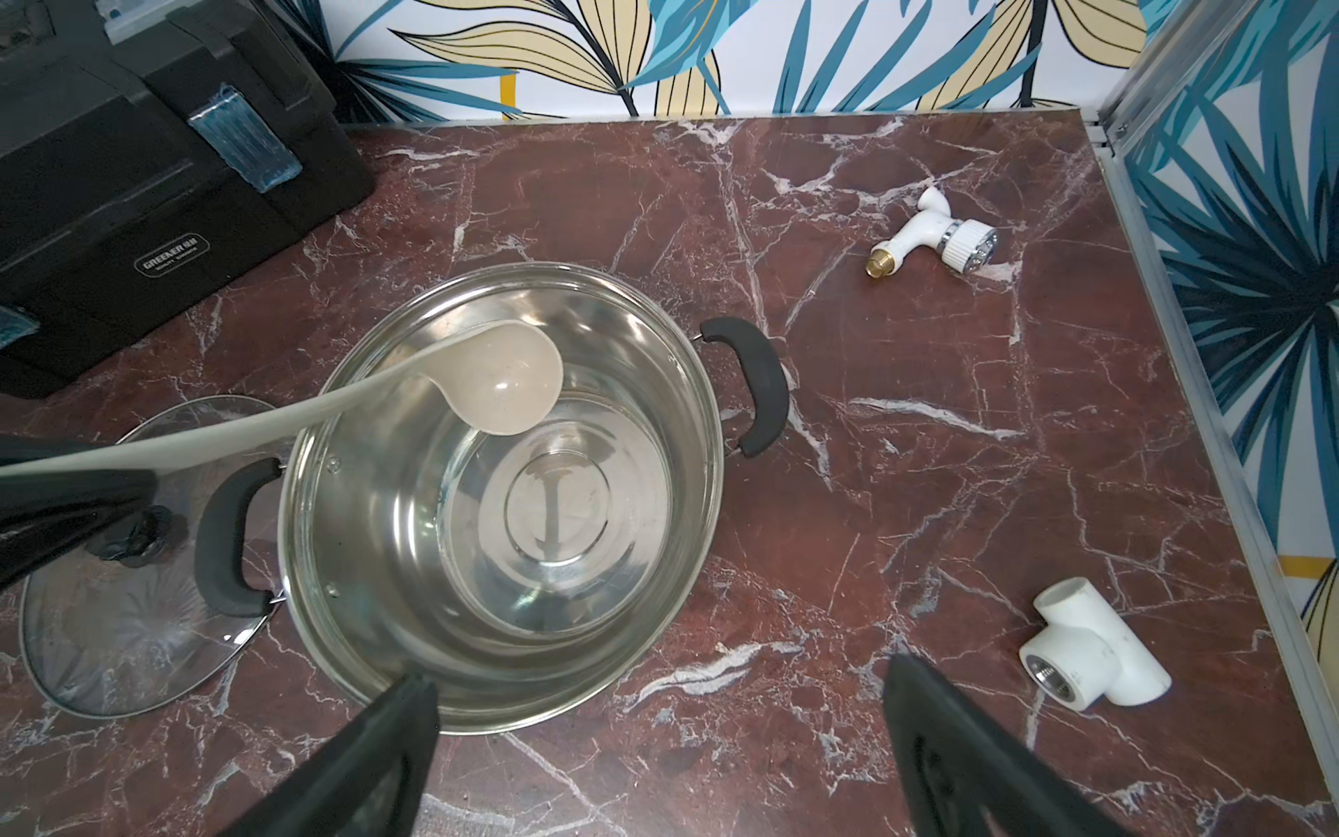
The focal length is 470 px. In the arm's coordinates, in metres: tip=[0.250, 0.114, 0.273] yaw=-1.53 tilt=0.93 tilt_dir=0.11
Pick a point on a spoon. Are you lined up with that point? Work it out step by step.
Spoon: pixel (495, 367)
Where the gripper would land if it went straight down: (695, 669)
Gap right in the picture ≈ -0.130 m
Gap up in the picture ≈ 0.173 m
Picture right, in the arm's axes = (cos(yaw), sin(yaw)) = (cos(-1.53), sin(-1.53)) = (0.041, -0.999)
Picture up, in the arm's axes = (-sin(yaw), cos(yaw)) = (0.999, 0.041)
Move = gap right · picture right + gap up · picture up = -0.130 · (0.041, -0.999) + 0.173 · (0.999, 0.041) = (0.167, 0.137) m
Target = tip + move = (0.250, 0.114) + (0.167, 0.137) = (0.417, 0.251) m
Length of the move = √(0.167² + 0.137²) = 0.216 m
Lined up (within 0.02 m)? 0.216 ≥ 0.02, so no
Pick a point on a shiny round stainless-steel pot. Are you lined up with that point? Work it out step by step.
Shiny round stainless-steel pot: pixel (485, 562)
Where the gripper would land if it went straight down: (695, 669)
Gap right in the picture ≈ -0.161 m
Gap up in the picture ≈ 0.069 m
Picture right, in the arm's axes = (cos(yaw), sin(yaw)) = (cos(-1.53), sin(-1.53)) = (0.041, -0.999)
Picture up, in the arm's axes = (-sin(yaw), cos(yaw)) = (0.999, 0.041)
Move = gap right · picture right + gap up · picture up = -0.161 · (0.041, -0.999) + 0.069 · (0.999, 0.041) = (0.062, 0.164) m
Target = tip + move = (0.250, 0.114) + (0.062, 0.164) = (0.312, 0.278) m
Length of the move = √(0.062² + 0.164²) = 0.175 m
Lined up (within 0.02 m)? 0.175 ≥ 0.02, so no
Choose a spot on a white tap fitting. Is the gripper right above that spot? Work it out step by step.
White tap fitting: pixel (1085, 658)
Where the gripper would land if it went straight down: (695, 669)
Gap right in the picture ≈ 0.232 m
Gap up in the picture ≈ 0.007 m
Picture right, in the arm's axes = (cos(yaw), sin(yaw)) = (cos(-1.53), sin(-1.53)) = (0.041, -0.999)
Picture up, in the arm's axes = (-sin(yaw), cos(yaw)) = (0.999, 0.041)
Move = gap right · picture right + gap up · picture up = 0.232 · (0.041, -0.999) + 0.007 · (0.999, 0.041) = (0.017, -0.231) m
Target = tip + move = (0.250, 0.114) + (0.017, -0.231) = (0.267, -0.117) m
Length of the move = √(0.017² + (-0.231)²) = 0.232 m
Lined up (within 0.02 m)? 0.232 ≥ 0.02, so no
